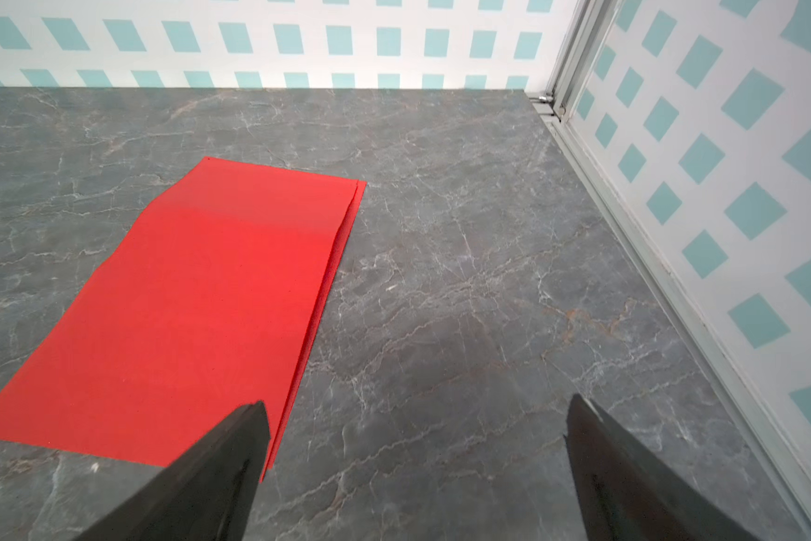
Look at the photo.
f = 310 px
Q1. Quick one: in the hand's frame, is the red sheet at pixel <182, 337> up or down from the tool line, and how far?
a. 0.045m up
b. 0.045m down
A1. b. 0.045m down

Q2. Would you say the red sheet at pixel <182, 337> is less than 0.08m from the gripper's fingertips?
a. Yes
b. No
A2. b. No

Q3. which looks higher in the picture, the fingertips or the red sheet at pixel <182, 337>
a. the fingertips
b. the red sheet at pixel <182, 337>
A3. b. the red sheet at pixel <182, 337>

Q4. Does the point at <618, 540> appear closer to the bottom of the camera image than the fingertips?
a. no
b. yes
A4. b. yes

